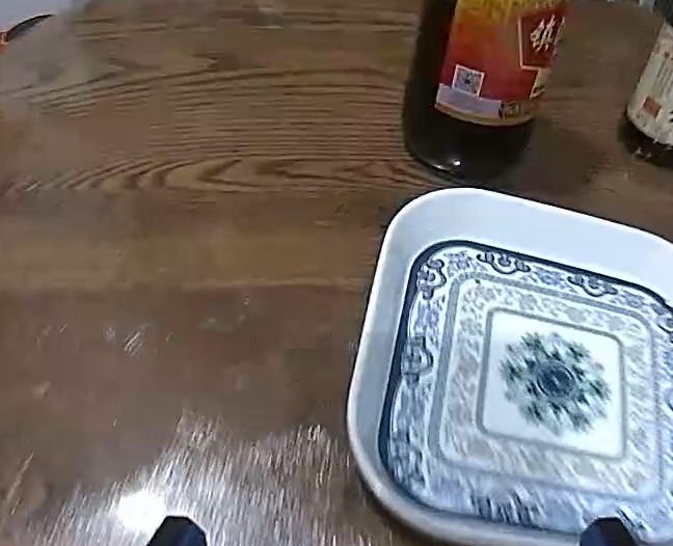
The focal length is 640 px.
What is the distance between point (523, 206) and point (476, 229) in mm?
23

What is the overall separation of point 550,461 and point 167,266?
16.6 cm

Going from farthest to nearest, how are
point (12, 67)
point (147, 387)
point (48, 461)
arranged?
point (12, 67), point (147, 387), point (48, 461)

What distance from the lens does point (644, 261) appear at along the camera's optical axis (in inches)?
10.05

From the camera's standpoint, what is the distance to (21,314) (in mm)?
236

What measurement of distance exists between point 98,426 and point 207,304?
2.50 inches

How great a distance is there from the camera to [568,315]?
243 millimetres

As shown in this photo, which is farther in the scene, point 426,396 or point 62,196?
point 62,196

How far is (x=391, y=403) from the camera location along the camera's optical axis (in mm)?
212

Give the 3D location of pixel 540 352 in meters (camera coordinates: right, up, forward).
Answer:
(0.077, -0.029, 0.230)

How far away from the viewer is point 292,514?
0.19 metres

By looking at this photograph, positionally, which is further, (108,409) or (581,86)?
(581,86)

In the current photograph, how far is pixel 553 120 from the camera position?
1.129 feet

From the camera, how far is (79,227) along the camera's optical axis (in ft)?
0.88

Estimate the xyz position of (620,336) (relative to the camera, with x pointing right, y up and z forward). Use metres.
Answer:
(0.114, -0.024, 0.238)

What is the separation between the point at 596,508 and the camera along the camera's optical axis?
0.19 meters

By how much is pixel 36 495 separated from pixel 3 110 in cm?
24.0
